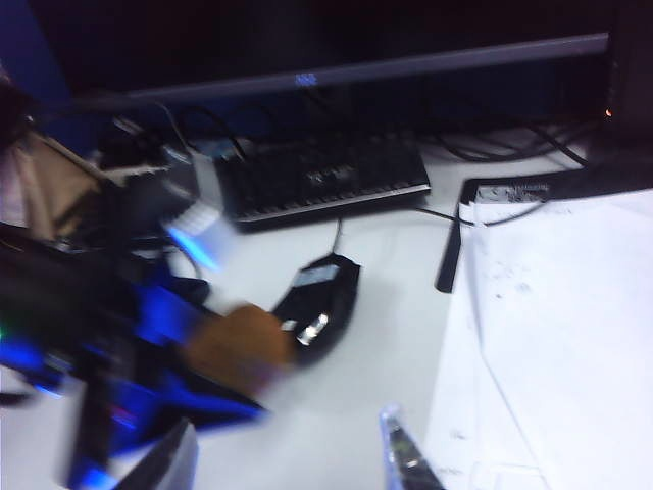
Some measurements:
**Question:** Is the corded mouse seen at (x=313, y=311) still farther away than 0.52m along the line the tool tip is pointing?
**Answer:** no

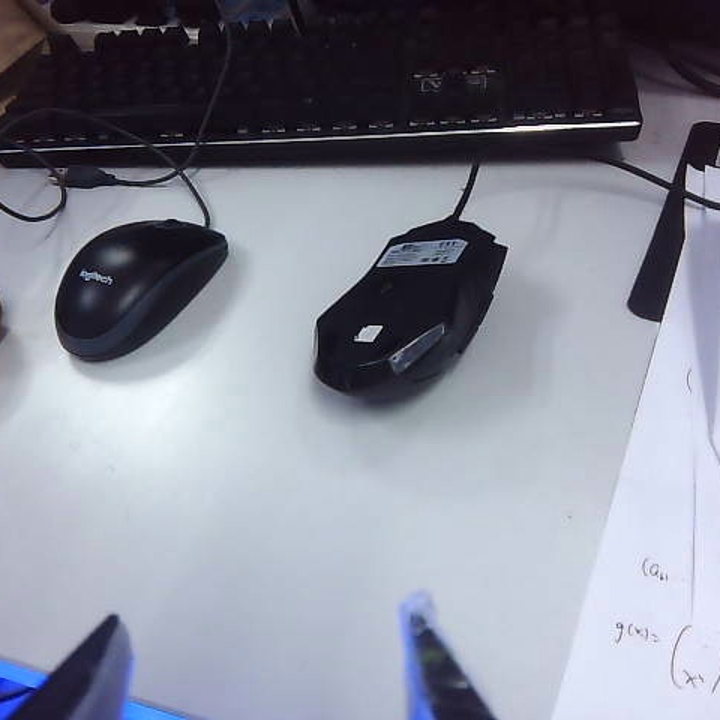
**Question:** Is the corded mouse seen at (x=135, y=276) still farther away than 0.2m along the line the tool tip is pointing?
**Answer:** yes

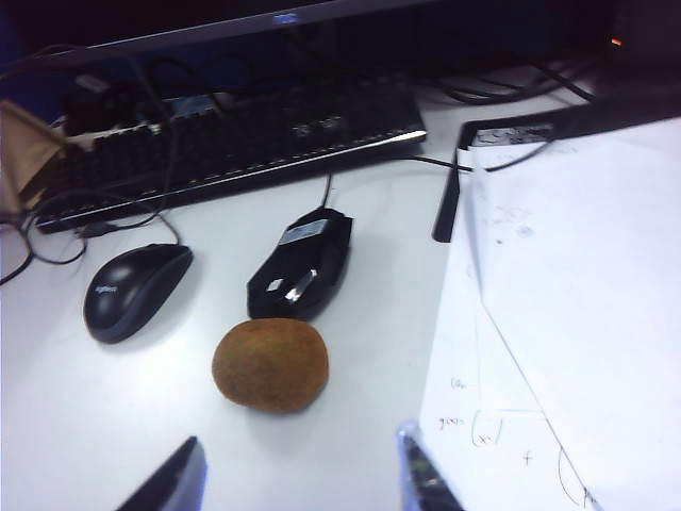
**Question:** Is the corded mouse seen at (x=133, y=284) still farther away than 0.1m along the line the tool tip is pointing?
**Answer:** yes

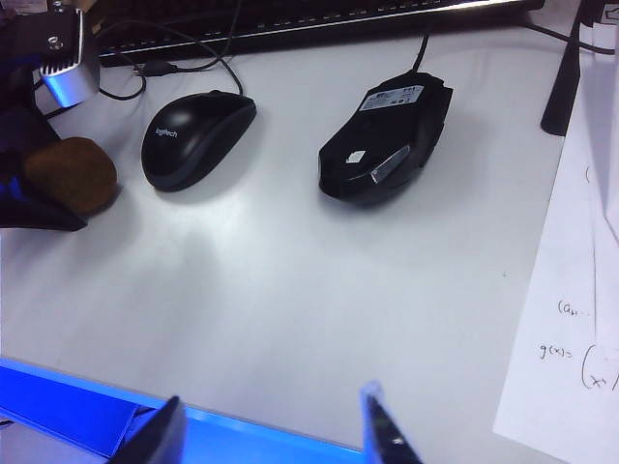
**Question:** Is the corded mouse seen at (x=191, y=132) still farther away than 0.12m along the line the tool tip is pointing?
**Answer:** yes

